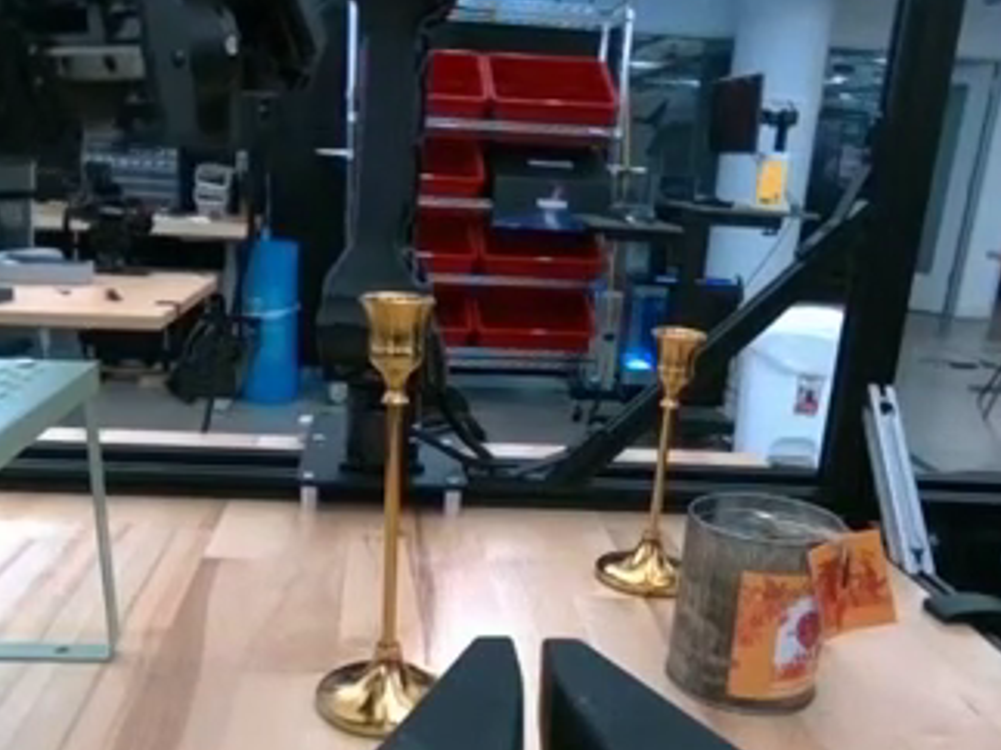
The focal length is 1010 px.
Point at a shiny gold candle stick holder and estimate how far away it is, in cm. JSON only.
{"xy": [367, 692], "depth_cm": 47.3}
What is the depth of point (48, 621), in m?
0.54
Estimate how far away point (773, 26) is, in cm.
359.1
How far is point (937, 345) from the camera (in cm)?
367.4
